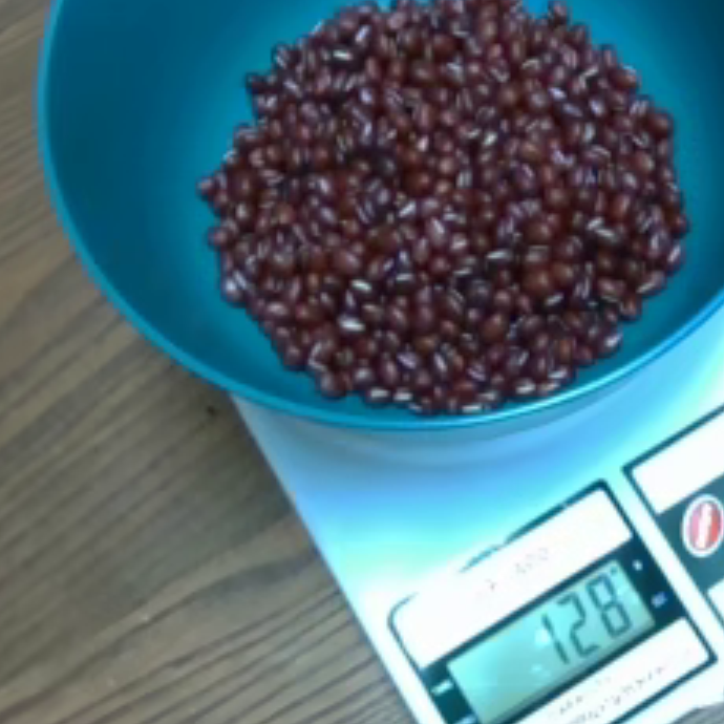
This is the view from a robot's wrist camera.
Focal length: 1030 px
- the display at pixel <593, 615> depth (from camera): 265 millimeters.
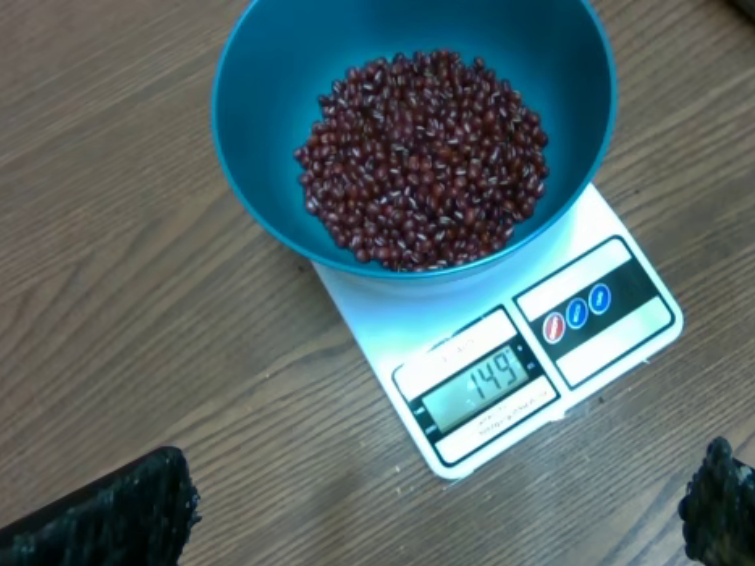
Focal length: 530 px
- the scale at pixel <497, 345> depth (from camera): 268 millimeters.
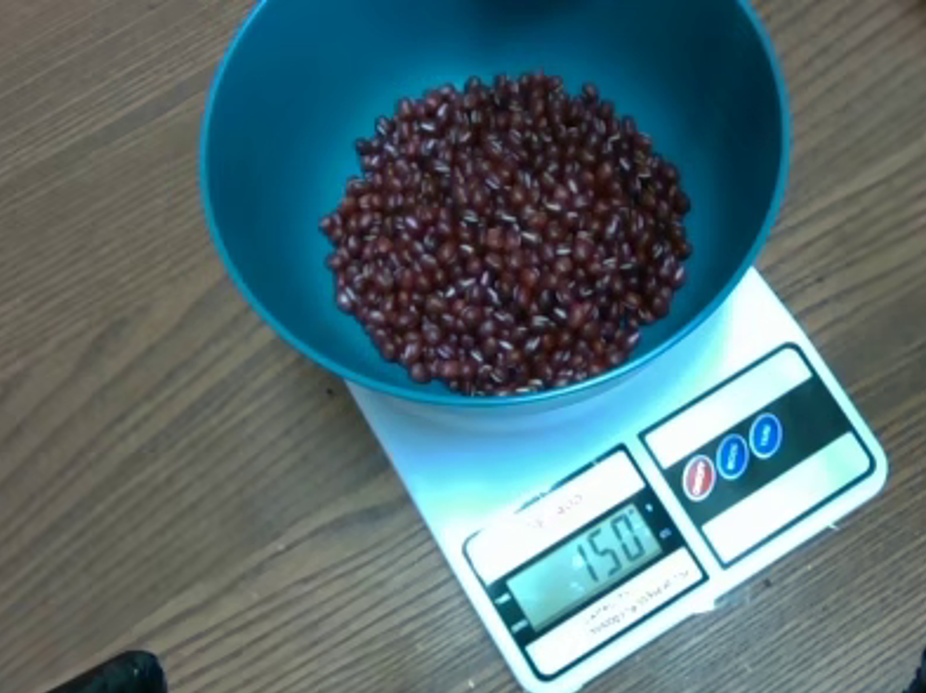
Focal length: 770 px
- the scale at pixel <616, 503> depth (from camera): 268 millimeters.
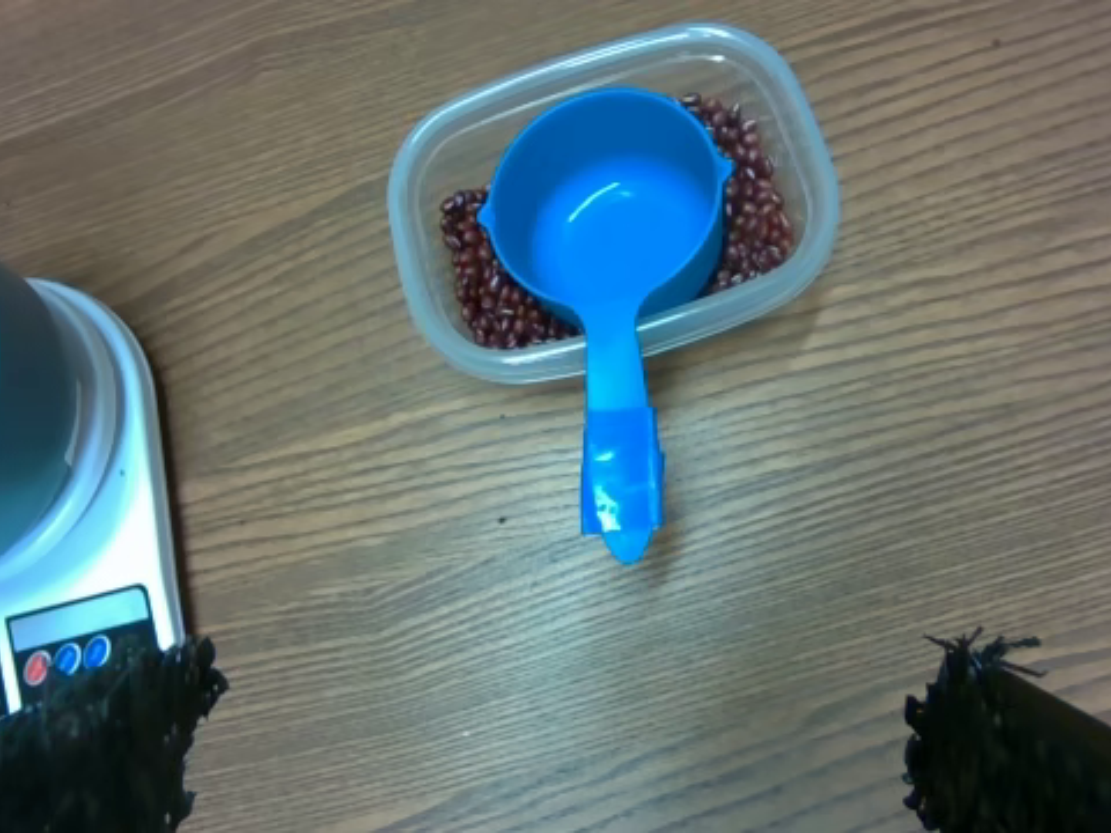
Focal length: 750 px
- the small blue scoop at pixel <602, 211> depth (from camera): 315 millimeters.
